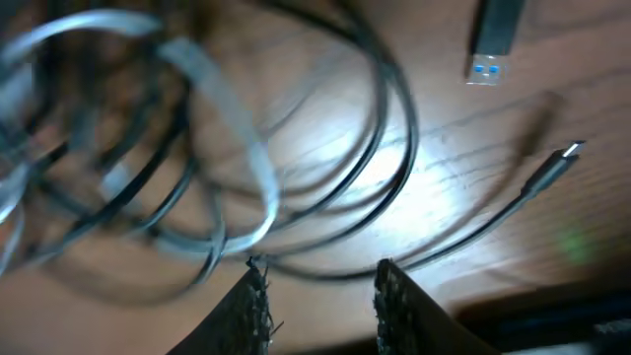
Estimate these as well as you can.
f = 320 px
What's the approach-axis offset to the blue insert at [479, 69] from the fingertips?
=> 76 mm.
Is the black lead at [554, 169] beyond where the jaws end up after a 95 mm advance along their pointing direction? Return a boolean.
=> False
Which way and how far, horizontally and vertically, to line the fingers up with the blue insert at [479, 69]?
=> 73 mm to the right; 56 mm up.
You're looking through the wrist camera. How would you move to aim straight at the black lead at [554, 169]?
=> 119 mm to the right; 10 mm up.
